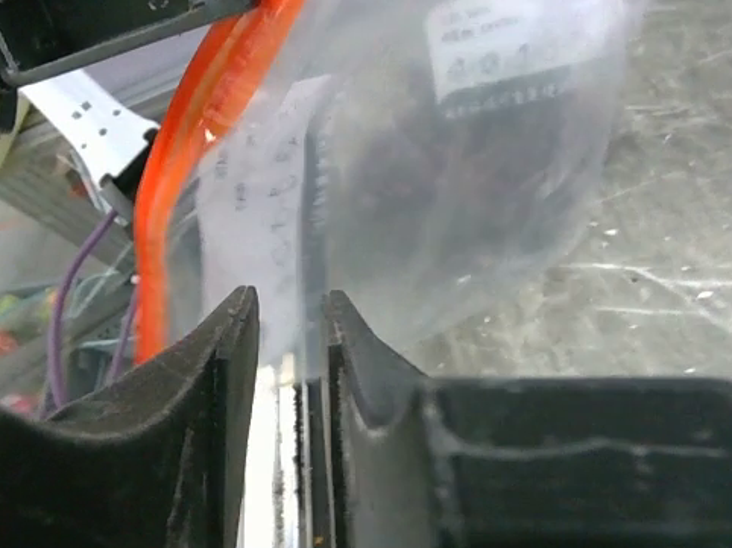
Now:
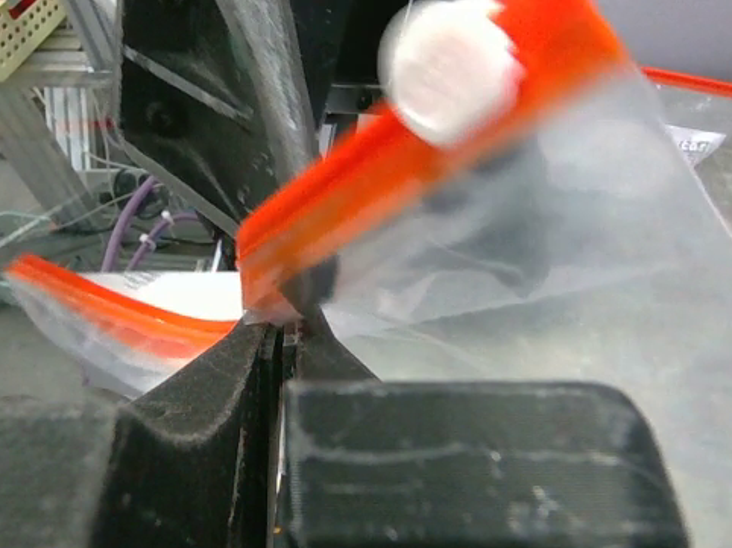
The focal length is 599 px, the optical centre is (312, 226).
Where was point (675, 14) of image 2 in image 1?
out of view
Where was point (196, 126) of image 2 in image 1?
moved
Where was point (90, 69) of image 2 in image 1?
hidden
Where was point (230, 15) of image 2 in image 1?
moved
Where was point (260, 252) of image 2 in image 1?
moved
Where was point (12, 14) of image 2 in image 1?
out of view
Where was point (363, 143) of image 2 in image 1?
moved
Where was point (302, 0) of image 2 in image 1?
moved
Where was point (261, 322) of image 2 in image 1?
on the gripper
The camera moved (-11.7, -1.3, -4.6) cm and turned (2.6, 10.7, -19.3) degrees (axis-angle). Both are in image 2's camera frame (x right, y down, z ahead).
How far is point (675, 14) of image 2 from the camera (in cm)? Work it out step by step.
Match in image 1: out of view, so can't triangulate
Depth ≈ 61.3 cm
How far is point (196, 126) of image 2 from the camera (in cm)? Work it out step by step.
Match in image 1: it moved, so can't triangulate
Depth ≈ 15.2 cm
